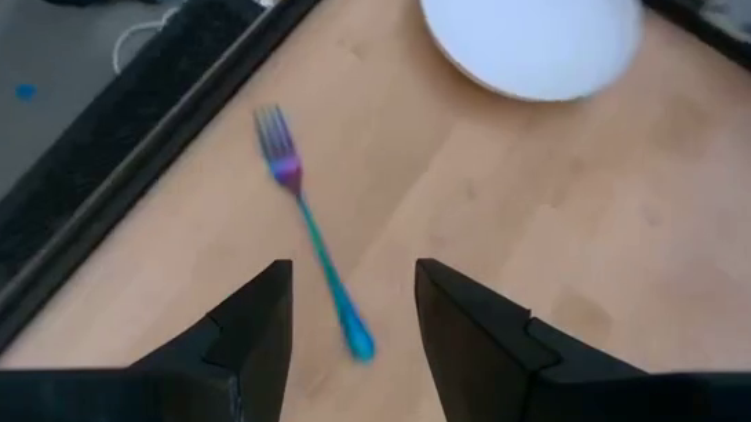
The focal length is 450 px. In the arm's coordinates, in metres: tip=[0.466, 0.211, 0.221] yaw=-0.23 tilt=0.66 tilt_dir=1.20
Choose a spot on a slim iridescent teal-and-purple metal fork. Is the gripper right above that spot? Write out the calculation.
Slim iridescent teal-and-purple metal fork: at (347, 322)
Going straight down, the gripper lands at: (306, 323)
Offset right in the picture ~ 0.030 m
Offset up in the picture ~ 0.001 m
Picture right, in the arm's axes = (cos(yaw), sin(yaw)) = (cos(-0.23), sin(-0.23)) = (0.974, -0.228)
Picture up, in the arm's axes = (-sin(yaw), cos(yaw)) = (0.228, 0.974)
Move = offset right * picture right + offset up * picture up = 0.030 * (0.974, -0.228) + 0.001 * (0.228, 0.974) = (0.029, -0.006) m
New position = tip + move = (0.466, 0.211) + (0.029, -0.006) = (0.495, 0.205) m
Length of the move = sqrt(0.029**2 + (-0.006)**2) = 0.030 m
Lined up (within 0.02 m)? 0.030 >= 0.02, so no
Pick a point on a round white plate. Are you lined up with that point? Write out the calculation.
Round white plate: at (532, 17)
Going straight down, the gripper lands at: (306, 323)
Offset right in the picture ~ 0.200 m
Offset up in the picture ~ 0.263 m
Picture right, in the arm's axes = (cos(yaw), sin(yaw)) = (cos(-0.23), sin(-0.23)) = (0.974, -0.228)
Picture up, in the arm's axes = (-sin(yaw), cos(yaw)) = (0.228, 0.974)
Move = offset right * picture right + offset up * picture up = 0.200 * (0.974, -0.228) + 0.263 * (0.228, 0.974) = (0.255, 0.211) m
New position = tip + move = (0.466, 0.211) + (0.255, 0.211) = (0.721, 0.422) m
Length of the move = sqrt(0.255**2 + 0.211**2) = 0.331 m
Lined up (within 0.02 m)? 0.331 >= 0.02, so no
